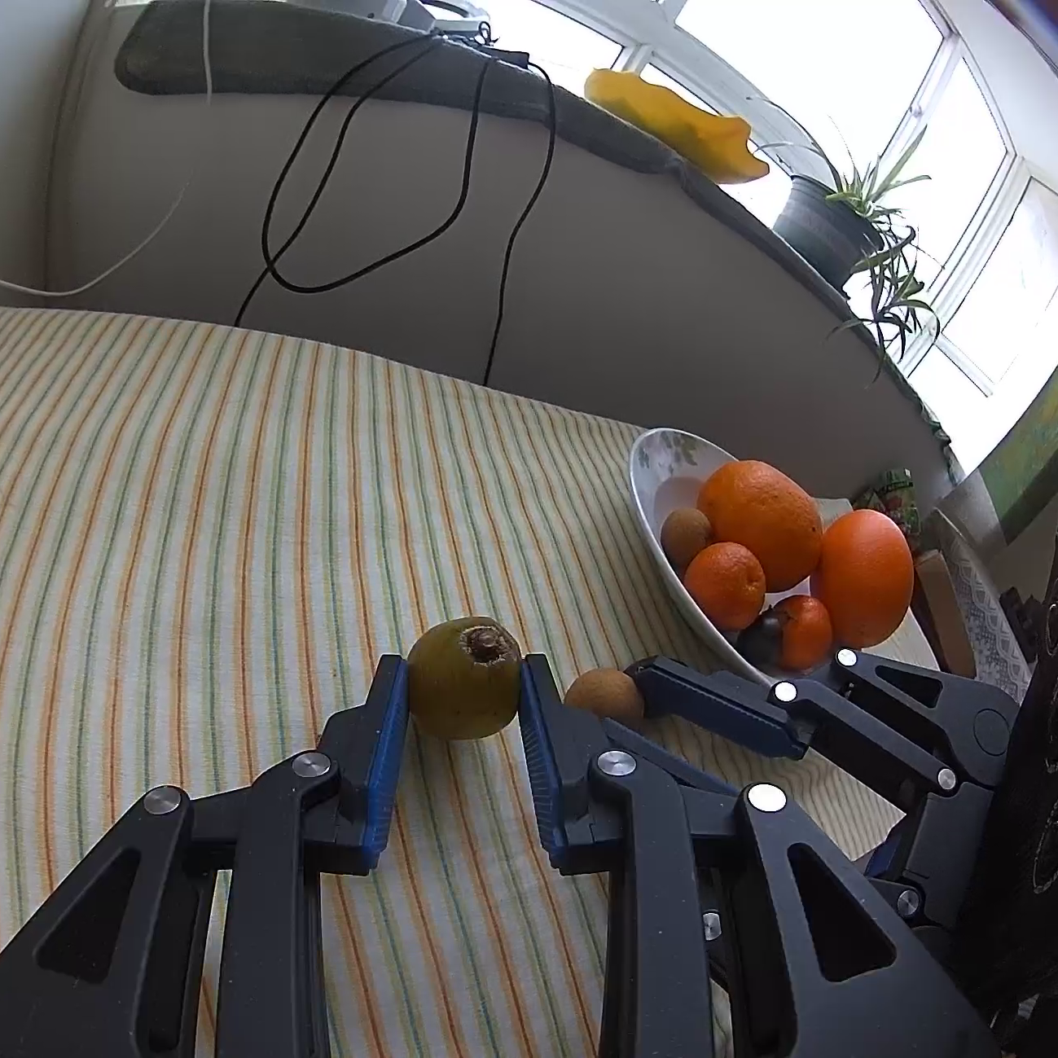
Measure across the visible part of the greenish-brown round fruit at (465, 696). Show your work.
Physical span ≈ 3.1 cm
Opposite edges: (463, 617), (467, 740)
Span in pixels = √((467 - 463)² + (740 - 617)²) = 123 px
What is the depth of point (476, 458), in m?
0.227
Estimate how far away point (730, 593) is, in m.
0.188
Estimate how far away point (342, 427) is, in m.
0.200
